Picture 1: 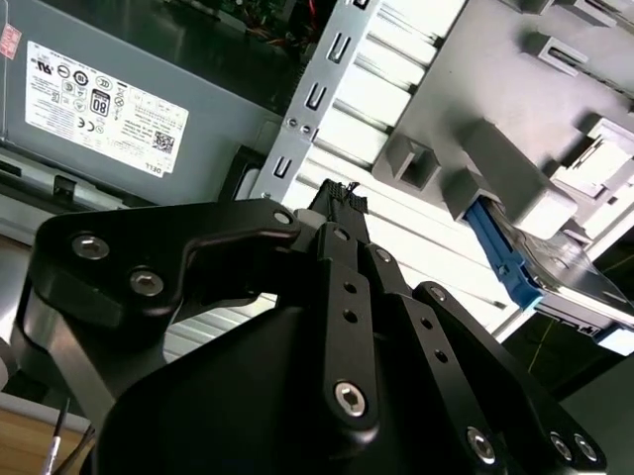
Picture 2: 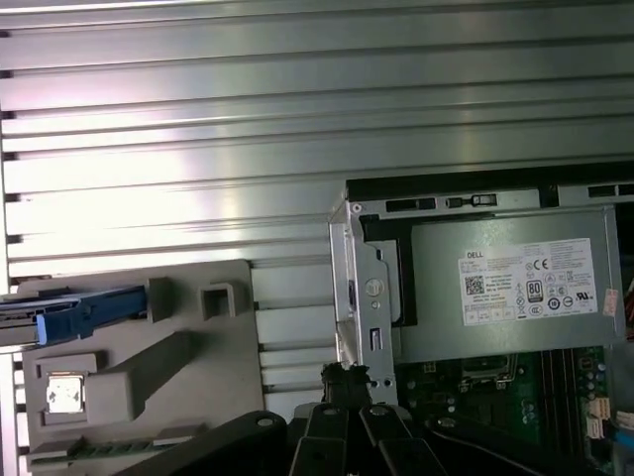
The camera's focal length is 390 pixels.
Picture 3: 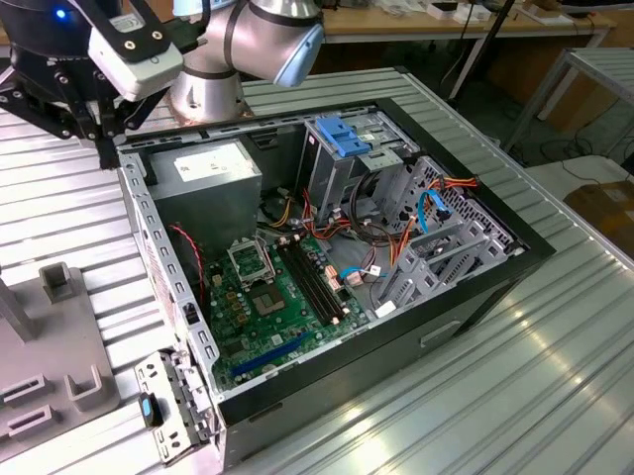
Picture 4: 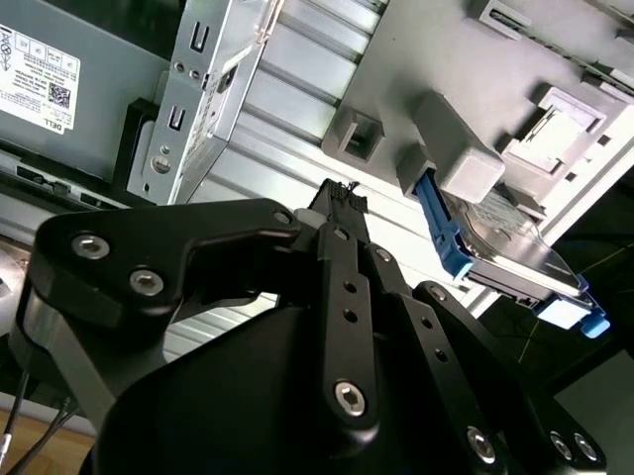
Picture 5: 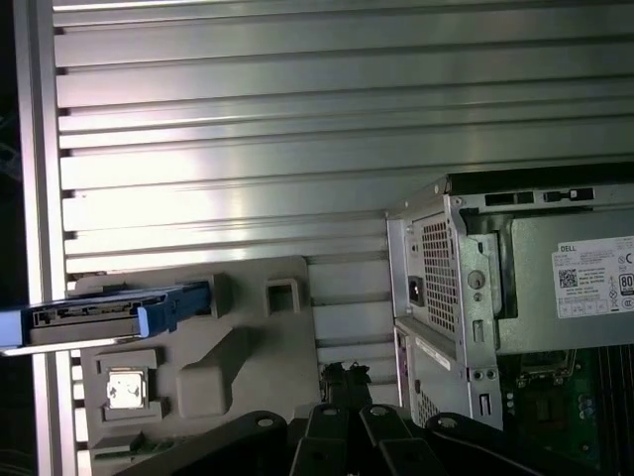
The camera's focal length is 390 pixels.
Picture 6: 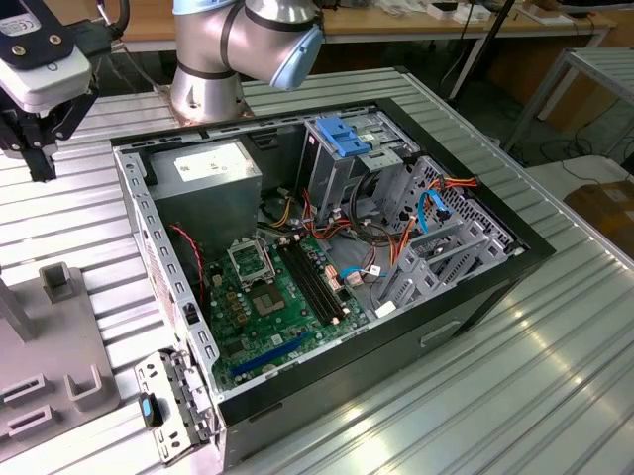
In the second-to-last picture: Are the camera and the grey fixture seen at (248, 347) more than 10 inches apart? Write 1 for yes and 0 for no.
1
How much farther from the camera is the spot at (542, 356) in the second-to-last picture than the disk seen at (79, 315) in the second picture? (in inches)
4.7
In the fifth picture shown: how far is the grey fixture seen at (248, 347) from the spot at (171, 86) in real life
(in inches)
10.2
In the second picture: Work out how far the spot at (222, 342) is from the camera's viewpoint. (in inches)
14.2
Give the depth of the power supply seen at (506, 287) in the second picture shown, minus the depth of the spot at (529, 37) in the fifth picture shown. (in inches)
-6.4
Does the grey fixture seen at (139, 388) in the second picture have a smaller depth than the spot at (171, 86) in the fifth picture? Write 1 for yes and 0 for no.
1
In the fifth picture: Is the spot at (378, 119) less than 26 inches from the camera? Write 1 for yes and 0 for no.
1
